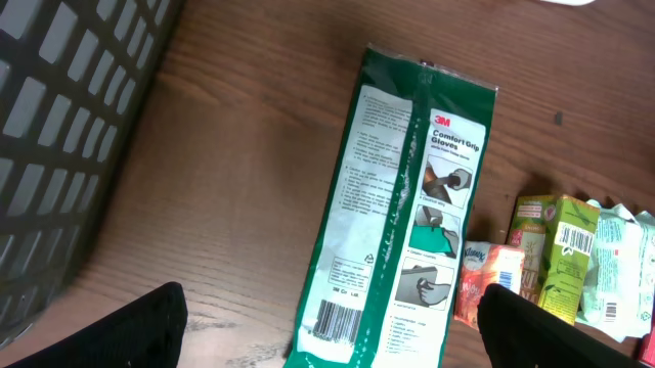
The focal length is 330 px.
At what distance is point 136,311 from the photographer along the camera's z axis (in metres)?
0.074

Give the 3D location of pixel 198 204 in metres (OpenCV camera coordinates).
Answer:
(-0.114, 0.018, 0.286)

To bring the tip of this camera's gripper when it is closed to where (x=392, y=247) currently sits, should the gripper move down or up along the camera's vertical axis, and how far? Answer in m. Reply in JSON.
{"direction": "down", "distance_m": 0.022}

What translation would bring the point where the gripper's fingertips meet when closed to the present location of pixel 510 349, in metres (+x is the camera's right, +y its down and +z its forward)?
(0.045, 0.007, -0.014)

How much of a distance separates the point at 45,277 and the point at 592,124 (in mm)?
499

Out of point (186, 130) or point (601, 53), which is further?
point (601, 53)

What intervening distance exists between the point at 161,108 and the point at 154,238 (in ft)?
0.368

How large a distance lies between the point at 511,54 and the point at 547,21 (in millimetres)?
61

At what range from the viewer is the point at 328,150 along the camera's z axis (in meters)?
0.307

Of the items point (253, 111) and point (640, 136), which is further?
point (640, 136)

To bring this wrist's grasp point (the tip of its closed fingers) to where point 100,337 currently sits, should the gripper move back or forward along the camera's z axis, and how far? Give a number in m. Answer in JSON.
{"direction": "back", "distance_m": 0.033}

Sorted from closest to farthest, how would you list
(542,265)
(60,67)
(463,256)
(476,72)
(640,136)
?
(60,67) < (542,265) < (463,256) < (476,72) < (640,136)

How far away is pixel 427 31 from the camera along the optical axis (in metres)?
0.334

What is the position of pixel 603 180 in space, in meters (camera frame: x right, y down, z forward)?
(0.290, -0.004, 0.348)

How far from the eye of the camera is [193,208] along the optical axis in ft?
0.936

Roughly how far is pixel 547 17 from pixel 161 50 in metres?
0.395

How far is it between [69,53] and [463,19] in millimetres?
338

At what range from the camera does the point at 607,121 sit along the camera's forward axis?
0.356 m

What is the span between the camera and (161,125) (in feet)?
0.941

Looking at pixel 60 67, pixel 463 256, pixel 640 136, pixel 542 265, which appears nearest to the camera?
pixel 60 67

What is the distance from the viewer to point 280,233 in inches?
11.57

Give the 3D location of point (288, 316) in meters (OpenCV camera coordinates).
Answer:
(-0.037, 0.115, 0.289)

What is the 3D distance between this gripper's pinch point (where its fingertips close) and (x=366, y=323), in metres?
0.207

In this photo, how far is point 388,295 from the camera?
0.286 m

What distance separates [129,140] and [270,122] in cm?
12.1

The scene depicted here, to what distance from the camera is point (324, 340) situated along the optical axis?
27.7 centimetres

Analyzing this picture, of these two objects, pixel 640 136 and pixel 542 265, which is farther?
pixel 640 136
